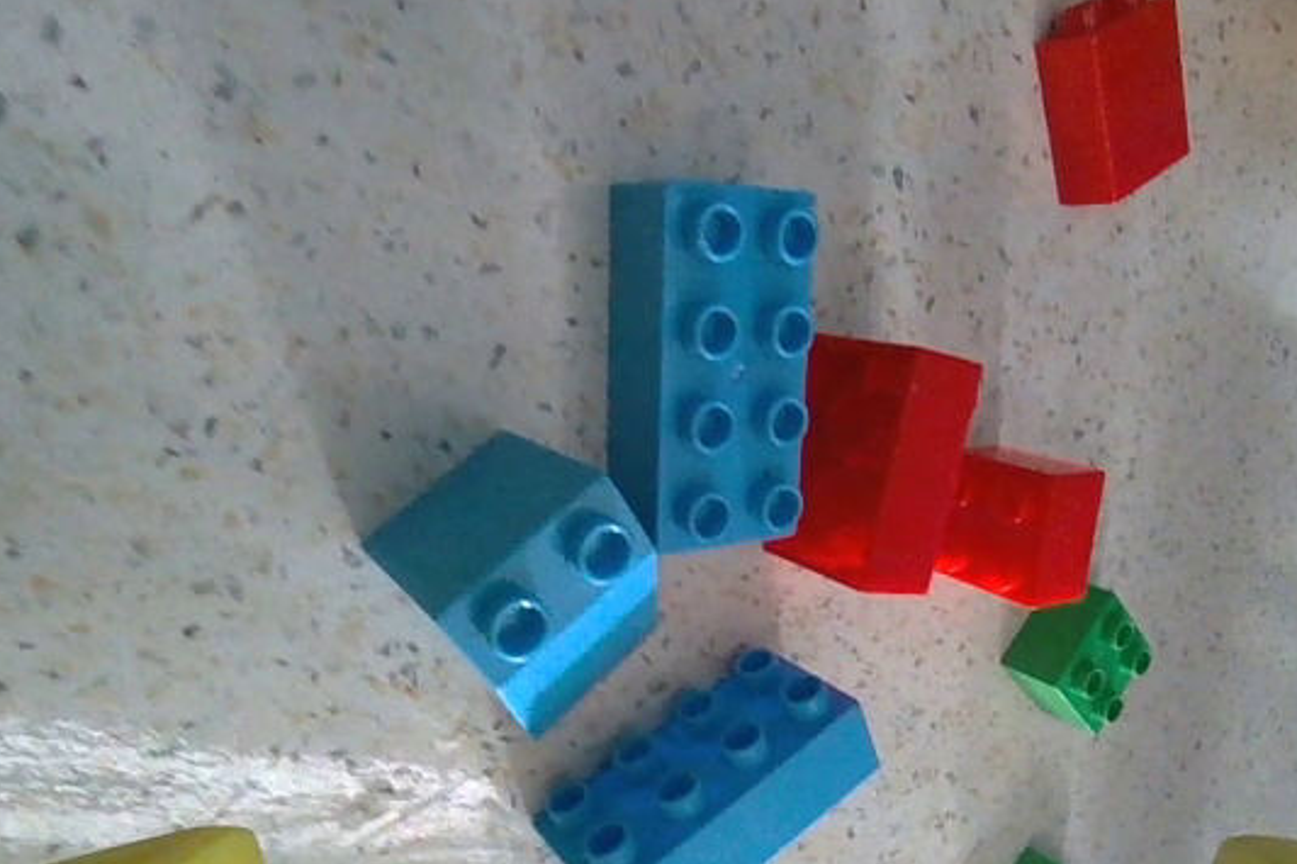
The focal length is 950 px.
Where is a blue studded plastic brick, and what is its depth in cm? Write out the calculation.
Location: (711, 261)
Endpoints: (708, 547), (714, 187)
Size in the image = sqrt((714 - 708)^2 + (547 - 187)^2) = 360 px
Real size: about 6.1 cm
Depth = focal length * real size / size in the image = 950 * 6.1 / 360 = 16.1 cm
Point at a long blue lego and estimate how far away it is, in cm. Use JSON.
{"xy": [697, 801], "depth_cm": 17.5}
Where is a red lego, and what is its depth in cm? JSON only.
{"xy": [1113, 79], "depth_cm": 20.9}
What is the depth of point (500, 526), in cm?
13.8
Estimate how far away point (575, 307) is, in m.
0.167
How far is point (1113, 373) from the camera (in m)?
0.262
